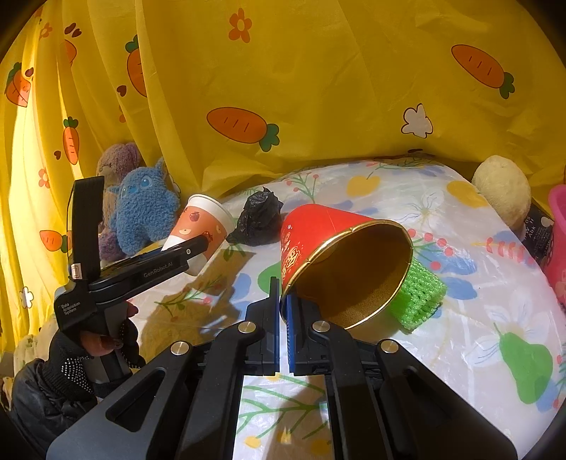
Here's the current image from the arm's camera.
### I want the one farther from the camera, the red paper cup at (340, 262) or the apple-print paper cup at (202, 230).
the apple-print paper cup

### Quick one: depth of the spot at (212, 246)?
24.5 cm

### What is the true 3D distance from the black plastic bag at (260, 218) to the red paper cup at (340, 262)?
15.3 cm

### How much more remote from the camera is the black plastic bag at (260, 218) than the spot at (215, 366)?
23.1 cm

